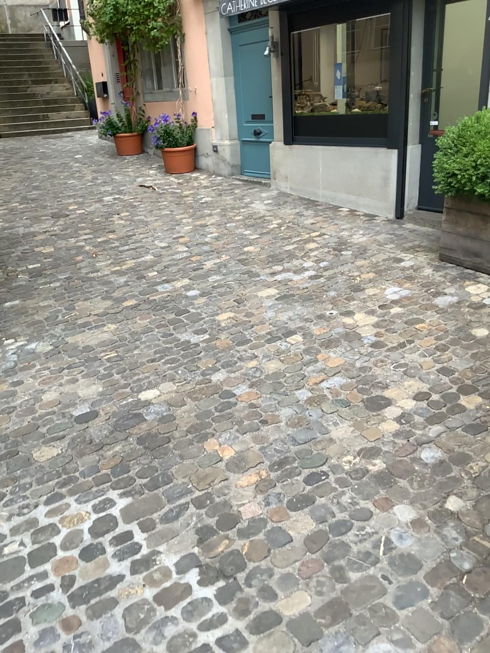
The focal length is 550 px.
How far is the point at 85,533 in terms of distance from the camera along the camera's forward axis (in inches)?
79.5

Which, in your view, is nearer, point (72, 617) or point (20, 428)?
point (72, 617)

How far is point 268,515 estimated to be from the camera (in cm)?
206

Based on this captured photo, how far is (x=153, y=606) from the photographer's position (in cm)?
174

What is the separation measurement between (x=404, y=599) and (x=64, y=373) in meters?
2.10

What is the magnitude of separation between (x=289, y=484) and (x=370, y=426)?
52cm

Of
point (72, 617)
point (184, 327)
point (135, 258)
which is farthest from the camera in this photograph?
point (135, 258)

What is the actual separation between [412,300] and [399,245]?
1.17 m

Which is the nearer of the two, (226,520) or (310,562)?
(310,562)

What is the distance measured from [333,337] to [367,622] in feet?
6.05

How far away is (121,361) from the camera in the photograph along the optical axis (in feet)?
10.4

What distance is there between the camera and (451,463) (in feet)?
7.42

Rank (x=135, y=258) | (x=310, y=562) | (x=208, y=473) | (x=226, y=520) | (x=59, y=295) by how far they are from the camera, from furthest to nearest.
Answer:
(x=135, y=258)
(x=59, y=295)
(x=208, y=473)
(x=226, y=520)
(x=310, y=562)

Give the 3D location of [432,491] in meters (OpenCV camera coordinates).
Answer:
(0.72, 0.63, 2.13)

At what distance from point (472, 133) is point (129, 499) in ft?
10.7

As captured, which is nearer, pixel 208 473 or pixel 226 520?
pixel 226 520

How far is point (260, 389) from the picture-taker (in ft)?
9.34

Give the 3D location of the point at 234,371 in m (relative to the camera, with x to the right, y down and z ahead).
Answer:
(-0.06, 0.24, 3.02)

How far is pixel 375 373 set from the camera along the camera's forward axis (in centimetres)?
291

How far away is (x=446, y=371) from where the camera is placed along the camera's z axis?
114 inches

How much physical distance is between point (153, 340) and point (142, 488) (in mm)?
1311

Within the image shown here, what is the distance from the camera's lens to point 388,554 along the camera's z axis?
1.88m

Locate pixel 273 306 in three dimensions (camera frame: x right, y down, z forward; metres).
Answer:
(0.19, -0.14, 3.75)
